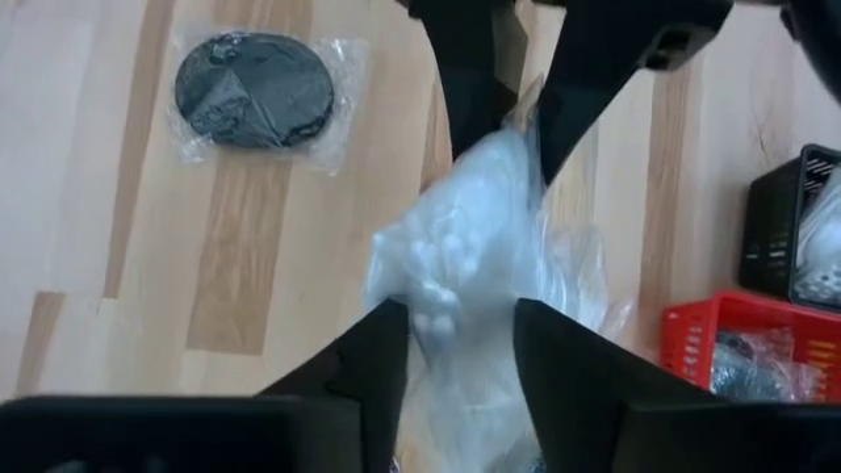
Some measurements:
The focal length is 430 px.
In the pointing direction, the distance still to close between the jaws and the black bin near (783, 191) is twenty centimetres.
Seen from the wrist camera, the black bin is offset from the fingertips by twenty-five centimetres right.
